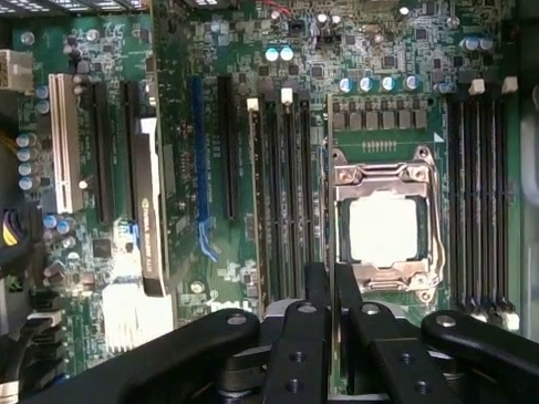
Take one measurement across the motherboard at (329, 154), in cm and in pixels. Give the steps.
Physical size ≈ 31.7 cm
Edge pixels: (20, 186), (517, 136)
Size in the image = sqrt((517 - 20)^2 + (186 - 136)^2) = 500 px
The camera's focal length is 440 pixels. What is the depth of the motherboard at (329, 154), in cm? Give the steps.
Depth = focal length * physical size / size in the image = 440 * 31.7 / 500 = 27.9 cm
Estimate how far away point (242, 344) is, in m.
0.096
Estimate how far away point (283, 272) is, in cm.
27.9
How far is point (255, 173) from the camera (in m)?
0.256
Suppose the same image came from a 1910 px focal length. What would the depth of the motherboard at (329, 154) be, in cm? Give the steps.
Depth = focal length * physical size / size in the image = 1910 * 31.7 / 500 = 121.1 cm
